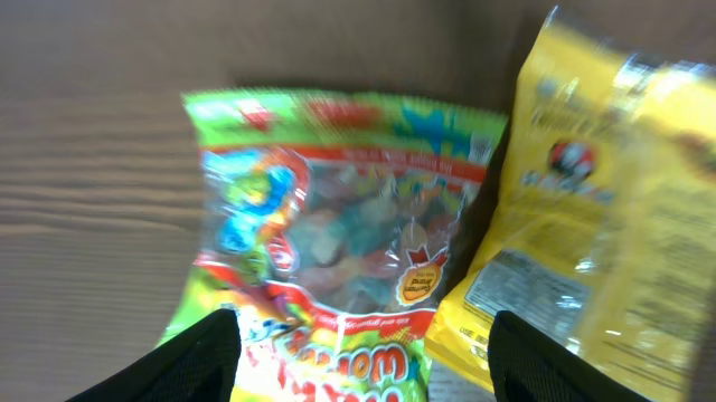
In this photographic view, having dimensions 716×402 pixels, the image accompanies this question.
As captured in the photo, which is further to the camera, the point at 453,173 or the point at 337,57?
the point at 337,57

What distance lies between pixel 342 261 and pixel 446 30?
4.95 inches

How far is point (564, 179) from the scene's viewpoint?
0.492 feet

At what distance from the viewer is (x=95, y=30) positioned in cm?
20.8

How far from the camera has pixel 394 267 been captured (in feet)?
0.53

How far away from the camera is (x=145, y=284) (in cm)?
19.8

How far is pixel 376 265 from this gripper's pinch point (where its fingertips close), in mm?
67

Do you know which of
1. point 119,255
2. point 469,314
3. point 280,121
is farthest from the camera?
point 119,255

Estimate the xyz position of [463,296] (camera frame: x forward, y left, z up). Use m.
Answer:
(0.152, -0.043, -0.040)

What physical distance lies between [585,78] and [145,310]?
0.24 metres

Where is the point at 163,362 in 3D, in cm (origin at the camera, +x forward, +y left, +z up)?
(6.5, 3.6, -2.9)

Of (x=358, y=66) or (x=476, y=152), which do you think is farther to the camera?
(x=358, y=66)

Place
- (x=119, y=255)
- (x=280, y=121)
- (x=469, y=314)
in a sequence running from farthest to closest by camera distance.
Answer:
(x=119, y=255) → (x=280, y=121) → (x=469, y=314)

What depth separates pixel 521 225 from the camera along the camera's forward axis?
0.499ft

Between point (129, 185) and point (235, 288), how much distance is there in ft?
0.30

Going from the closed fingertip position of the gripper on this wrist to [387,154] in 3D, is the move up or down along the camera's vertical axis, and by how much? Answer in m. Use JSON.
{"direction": "up", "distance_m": 0.055}

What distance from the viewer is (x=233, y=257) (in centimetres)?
17.4

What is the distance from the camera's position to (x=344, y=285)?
0.16 meters

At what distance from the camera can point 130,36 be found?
20.5cm

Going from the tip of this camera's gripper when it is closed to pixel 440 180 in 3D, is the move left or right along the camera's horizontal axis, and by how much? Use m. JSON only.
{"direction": "right", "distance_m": 0.036}

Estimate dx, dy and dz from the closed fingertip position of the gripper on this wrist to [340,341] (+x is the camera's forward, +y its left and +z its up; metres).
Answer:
(0.068, 0.009, -0.029)

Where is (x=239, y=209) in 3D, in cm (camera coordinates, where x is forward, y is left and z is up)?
(17.5, 5.9, -0.4)

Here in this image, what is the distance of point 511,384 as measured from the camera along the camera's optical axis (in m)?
0.08

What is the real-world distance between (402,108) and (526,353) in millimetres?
120

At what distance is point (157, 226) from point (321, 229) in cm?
10.0

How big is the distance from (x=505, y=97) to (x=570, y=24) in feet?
0.15

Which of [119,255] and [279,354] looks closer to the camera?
[279,354]
